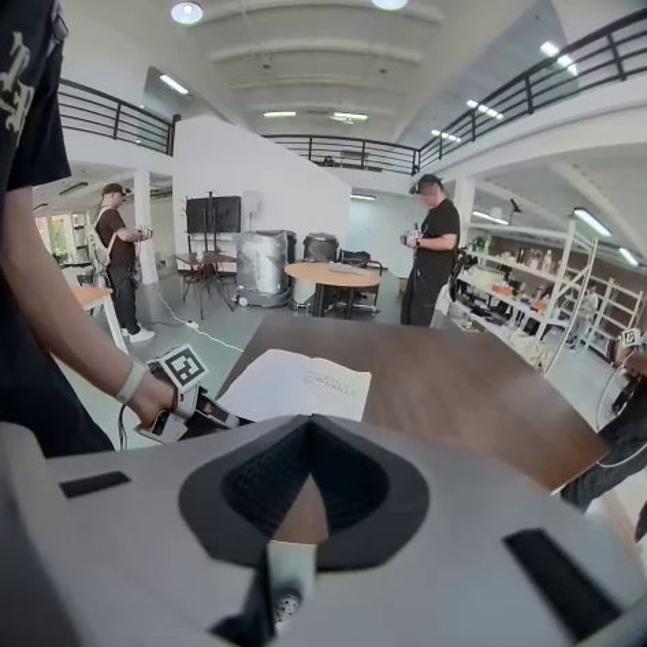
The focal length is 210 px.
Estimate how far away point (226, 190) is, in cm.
369.9
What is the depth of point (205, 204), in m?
3.438
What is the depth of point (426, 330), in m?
0.889
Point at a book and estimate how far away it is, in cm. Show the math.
Position in the image: (308, 380)
Endpoints: (230, 385), (370, 385)
Apparent size = 370 - 230 = 140 px
True size ≈ 36.4 cm
Depth = focal length × true size / apparent size = 210 × 36.4 / 140 = 54.6 cm
